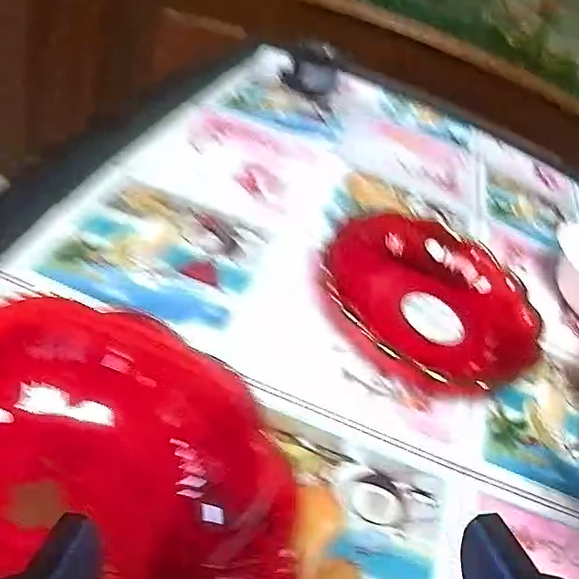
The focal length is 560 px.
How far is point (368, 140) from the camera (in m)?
0.544
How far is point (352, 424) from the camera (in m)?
0.300
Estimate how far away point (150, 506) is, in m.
0.235
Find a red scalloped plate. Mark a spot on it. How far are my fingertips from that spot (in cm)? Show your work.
Where the fingertips would meet: at (279, 516), depth: about 13.1 cm
Red scalloped plate: at (442, 317), depth: about 37.8 cm
Forward = object depth - fingertip depth = 37.8 - 13.1 = 24.7 cm
Right of the fingertips: about 11.2 cm
Down from the fingertips: about -7.1 cm
Straight-line distance = sqrt(forward^2 + right^2 + down^2) = sqrt(24.7^2 + 11.2^2 + (-7.1)^2) = 28.0 cm
